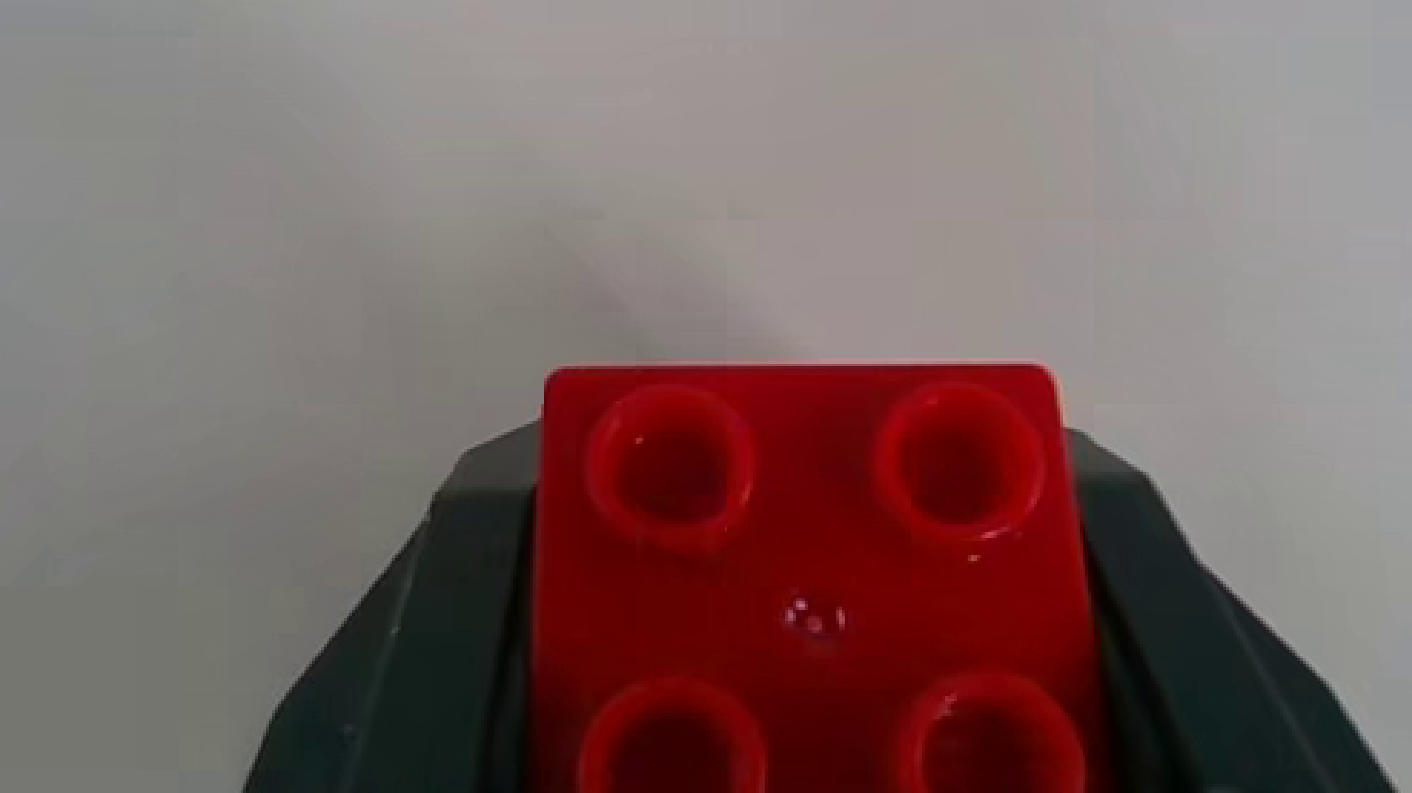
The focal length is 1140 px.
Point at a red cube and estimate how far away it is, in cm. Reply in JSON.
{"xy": [820, 688], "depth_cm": 6.5}
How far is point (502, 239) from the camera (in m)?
0.14
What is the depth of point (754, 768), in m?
0.06
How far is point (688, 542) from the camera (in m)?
0.07
